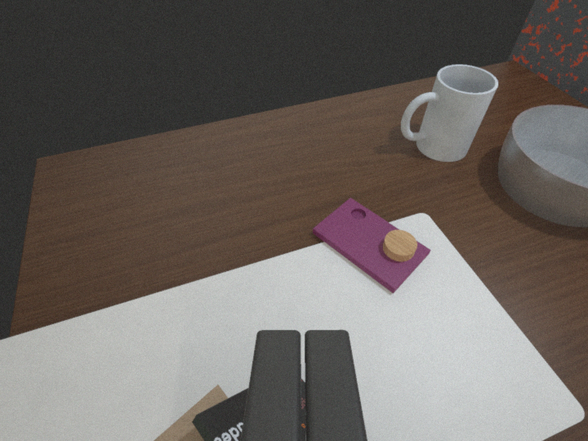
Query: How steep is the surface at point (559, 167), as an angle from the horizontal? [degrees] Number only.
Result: 0
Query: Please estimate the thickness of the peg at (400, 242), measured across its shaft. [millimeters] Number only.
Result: 31
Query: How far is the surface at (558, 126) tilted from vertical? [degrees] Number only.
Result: 6
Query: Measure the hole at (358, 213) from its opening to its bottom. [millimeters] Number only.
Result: 5
